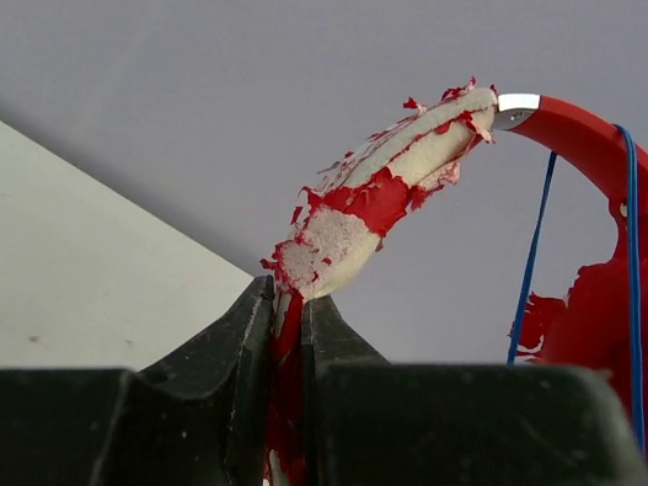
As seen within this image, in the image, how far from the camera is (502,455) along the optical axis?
0.104 feet

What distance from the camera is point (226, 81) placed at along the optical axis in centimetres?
46.7

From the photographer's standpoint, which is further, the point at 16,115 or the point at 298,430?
the point at 16,115

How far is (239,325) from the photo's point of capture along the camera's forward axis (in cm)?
10.5

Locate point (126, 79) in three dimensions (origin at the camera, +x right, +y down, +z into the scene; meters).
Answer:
(-0.199, -0.164, 0.474)

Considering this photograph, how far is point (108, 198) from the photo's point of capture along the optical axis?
56.3 cm

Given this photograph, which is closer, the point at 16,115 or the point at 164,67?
the point at 164,67

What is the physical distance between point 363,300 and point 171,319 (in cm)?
27.3

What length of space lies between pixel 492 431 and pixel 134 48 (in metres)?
0.500

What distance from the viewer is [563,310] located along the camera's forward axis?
0.178 meters

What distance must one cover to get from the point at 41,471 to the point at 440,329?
2.388 feet

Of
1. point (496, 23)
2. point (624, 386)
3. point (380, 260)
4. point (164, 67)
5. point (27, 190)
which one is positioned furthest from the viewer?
point (380, 260)

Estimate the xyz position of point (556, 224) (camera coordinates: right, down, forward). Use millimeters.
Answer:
(267, -21, 561)

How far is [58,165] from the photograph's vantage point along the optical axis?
53.6 cm

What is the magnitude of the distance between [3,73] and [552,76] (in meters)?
0.542

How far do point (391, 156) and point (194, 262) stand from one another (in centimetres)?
51.1

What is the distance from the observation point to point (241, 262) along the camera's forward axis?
662 mm

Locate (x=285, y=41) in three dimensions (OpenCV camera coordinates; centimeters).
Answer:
(-3.4, -18.3, 43.3)

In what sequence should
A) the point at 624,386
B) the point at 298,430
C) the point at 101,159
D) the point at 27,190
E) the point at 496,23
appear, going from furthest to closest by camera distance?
the point at 101,159, the point at 27,190, the point at 496,23, the point at 624,386, the point at 298,430

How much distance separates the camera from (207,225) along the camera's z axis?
2.032ft

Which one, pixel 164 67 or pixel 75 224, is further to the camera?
pixel 75 224

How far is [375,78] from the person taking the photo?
1.482 ft

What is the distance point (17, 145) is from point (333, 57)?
0.357 meters
